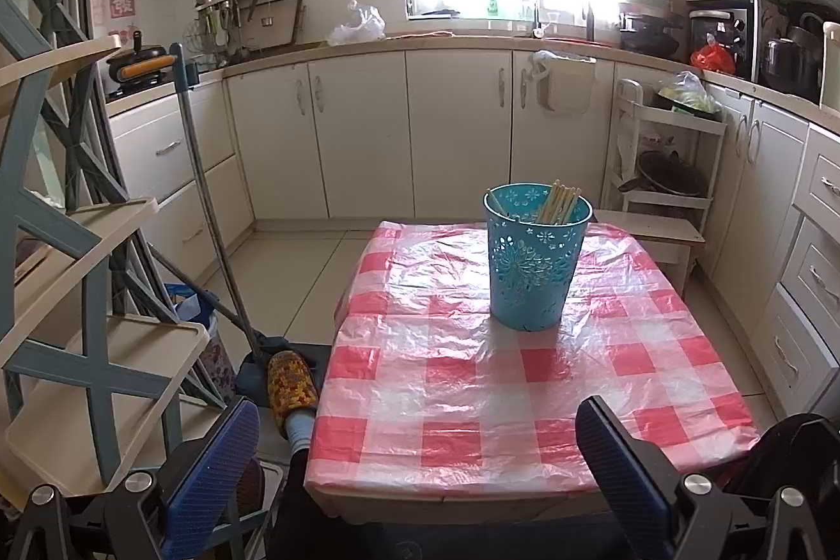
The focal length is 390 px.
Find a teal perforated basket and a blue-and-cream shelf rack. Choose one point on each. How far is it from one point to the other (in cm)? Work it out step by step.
Teal perforated basket: at (536, 267), depth ~ 43.1 cm
Blue-and-cream shelf rack: at (78, 270), depth ~ 21.9 cm
Offset in the image plane ~ 39.4 cm
Depth offset = 43.1 - 21.9 = 21.2 cm
Total distance = sqrt(offset in the image plane**2 + depth offset**2) = sqrt(39.4**2 + 21.2**2) = 44.7 cm
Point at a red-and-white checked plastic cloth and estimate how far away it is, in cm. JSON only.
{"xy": [520, 379], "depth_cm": 42.7}
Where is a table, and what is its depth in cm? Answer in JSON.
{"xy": [456, 504], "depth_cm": 31.4}
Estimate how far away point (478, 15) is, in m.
1.526
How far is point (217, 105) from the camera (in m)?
1.307
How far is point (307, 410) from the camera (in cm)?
78.0
